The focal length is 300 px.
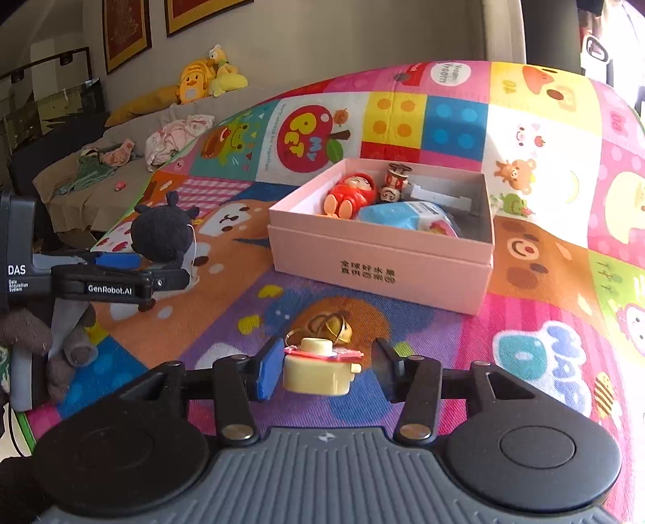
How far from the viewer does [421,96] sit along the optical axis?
40.5 centimetres

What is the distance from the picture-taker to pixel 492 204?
398 mm

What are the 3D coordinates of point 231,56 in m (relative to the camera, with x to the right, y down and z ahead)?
(-0.500, -1.134, 1.227)

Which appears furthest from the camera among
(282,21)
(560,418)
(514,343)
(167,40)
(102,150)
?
(102,150)

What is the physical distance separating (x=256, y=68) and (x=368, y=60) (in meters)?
0.567

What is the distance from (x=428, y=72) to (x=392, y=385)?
0.513 meters

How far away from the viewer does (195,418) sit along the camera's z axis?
17.0 cm

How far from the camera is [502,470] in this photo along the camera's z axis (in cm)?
4.0

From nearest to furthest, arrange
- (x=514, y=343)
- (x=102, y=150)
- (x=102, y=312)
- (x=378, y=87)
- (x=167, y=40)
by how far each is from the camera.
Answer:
(x=514, y=343) → (x=102, y=312) → (x=378, y=87) → (x=167, y=40) → (x=102, y=150)

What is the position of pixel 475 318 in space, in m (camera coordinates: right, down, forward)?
(0.124, 0.039, 0.226)

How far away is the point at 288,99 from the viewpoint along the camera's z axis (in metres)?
0.524

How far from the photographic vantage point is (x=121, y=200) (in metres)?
0.934

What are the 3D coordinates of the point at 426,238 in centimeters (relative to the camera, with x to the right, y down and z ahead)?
(7.4, -2.5, 21.3)

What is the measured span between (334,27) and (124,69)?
5.595 ft

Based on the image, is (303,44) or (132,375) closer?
(132,375)

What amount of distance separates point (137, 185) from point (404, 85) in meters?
1.092

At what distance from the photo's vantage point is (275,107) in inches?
20.87

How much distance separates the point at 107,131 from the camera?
5.234 ft

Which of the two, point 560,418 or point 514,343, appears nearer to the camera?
point 560,418

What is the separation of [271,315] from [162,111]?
5.594ft

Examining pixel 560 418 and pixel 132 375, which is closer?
pixel 560 418

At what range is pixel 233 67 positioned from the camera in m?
1.239

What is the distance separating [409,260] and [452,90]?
34.6 cm
